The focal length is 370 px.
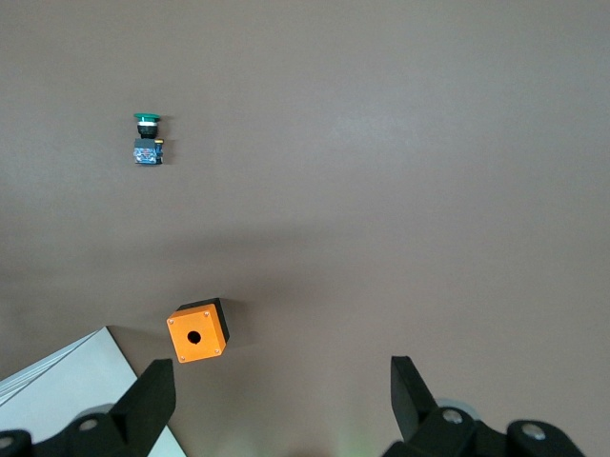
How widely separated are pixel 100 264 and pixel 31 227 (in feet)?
0.431

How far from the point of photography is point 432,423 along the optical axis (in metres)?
0.104

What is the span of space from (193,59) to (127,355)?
0.524 meters

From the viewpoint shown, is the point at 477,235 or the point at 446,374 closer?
the point at 477,235

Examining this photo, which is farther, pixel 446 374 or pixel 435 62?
pixel 446 374

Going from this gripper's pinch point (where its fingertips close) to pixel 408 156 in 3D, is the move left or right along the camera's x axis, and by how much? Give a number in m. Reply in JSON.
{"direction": "right", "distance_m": 0.173}

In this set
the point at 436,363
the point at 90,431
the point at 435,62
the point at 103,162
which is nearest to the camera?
the point at 90,431

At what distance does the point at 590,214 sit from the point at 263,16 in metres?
0.614

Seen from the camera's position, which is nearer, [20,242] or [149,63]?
[149,63]

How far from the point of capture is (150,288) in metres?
0.641

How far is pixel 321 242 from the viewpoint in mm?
621

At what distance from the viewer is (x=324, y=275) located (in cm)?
63.0

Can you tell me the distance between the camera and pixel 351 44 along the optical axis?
0.568 meters

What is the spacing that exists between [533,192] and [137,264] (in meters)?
0.673

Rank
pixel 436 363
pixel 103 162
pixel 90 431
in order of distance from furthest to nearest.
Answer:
pixel 436 363 > pixel 103 162 > pixel 90 431

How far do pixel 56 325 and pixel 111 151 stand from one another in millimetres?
330

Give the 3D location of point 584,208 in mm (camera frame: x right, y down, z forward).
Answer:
(454, -34, 598)

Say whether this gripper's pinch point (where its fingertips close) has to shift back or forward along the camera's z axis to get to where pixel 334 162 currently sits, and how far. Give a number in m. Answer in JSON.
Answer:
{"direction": "forward", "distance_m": 0.434}

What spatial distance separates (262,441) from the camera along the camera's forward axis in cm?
68.6

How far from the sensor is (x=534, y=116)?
0.577 m

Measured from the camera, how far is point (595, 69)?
563 millimetres

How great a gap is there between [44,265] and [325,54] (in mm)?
595

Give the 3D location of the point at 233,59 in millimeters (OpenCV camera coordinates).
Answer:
(-117, -268, 576)

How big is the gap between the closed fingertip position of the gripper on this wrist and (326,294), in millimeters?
476

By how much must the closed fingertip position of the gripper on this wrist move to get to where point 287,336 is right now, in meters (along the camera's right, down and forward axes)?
(-0.024, 0.128, 0.486)

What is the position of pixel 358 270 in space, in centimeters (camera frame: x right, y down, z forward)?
(8.7, 6.9, 62.7)

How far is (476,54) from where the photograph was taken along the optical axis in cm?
56.4
